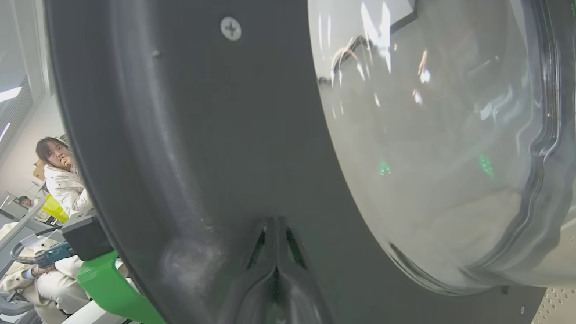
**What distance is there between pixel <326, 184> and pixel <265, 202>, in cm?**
3.6

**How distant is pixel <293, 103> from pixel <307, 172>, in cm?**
3.2

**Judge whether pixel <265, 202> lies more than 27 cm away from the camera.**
No

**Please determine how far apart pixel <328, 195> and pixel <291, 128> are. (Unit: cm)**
3.8

